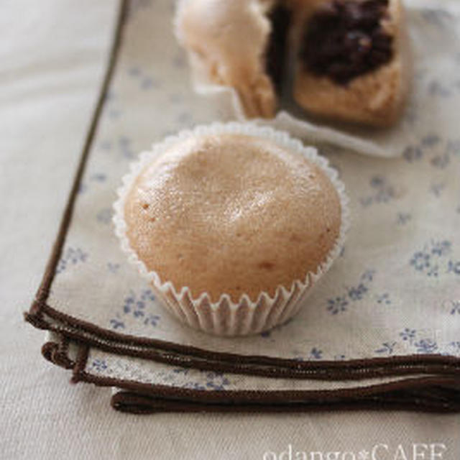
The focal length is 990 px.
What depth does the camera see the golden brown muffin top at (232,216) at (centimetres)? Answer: 28.2 centimetres
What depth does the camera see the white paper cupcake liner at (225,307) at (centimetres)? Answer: 27.6 centimetres
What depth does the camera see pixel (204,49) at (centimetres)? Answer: 33.6 centimetres
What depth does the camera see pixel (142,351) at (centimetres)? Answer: 28.1 centimetres
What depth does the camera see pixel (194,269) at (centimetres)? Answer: 27.3 centimetres
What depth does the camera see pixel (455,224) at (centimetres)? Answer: 31.5 centimetres
